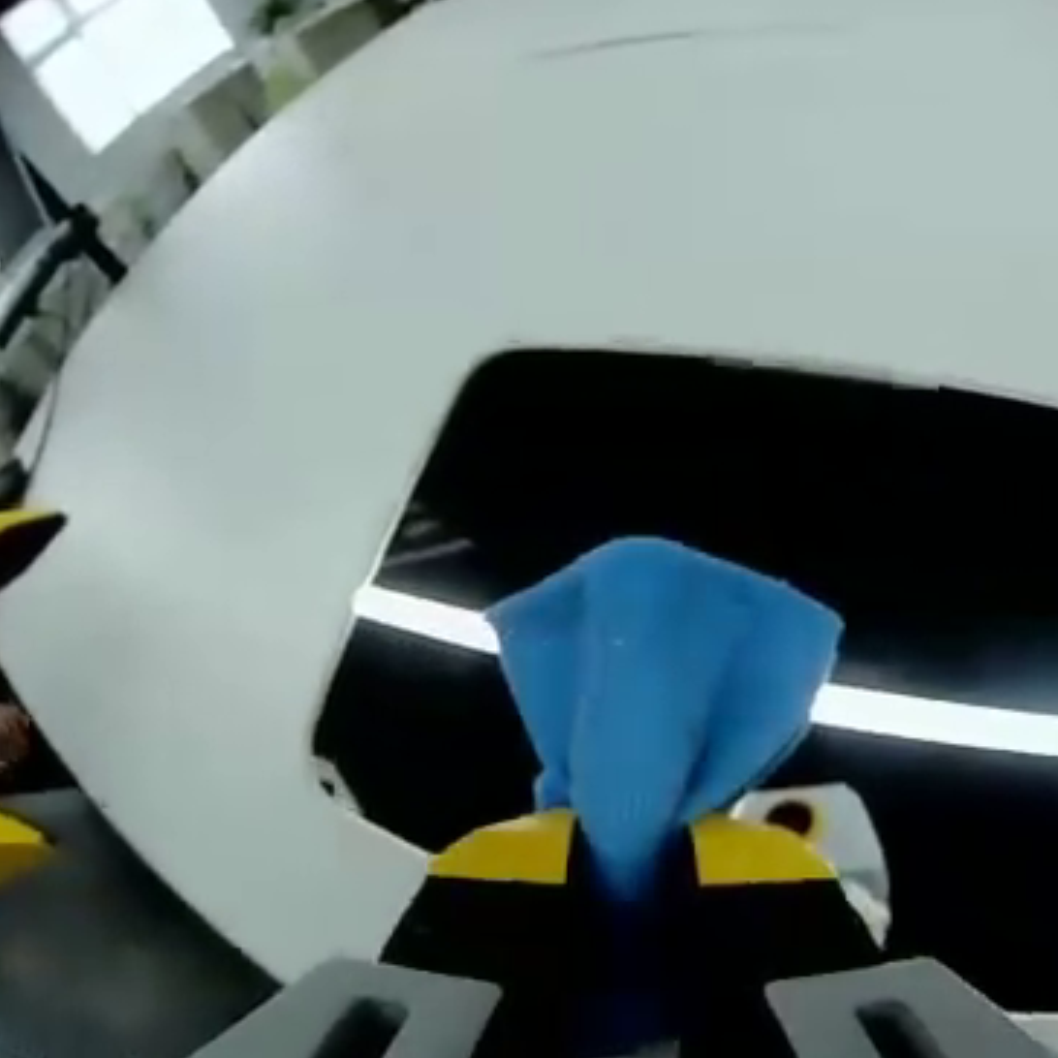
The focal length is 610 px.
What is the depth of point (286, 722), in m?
0.175
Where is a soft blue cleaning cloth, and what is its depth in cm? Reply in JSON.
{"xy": [667, 667], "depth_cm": 10.7}
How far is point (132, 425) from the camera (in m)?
0.312
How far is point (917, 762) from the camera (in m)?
0.118
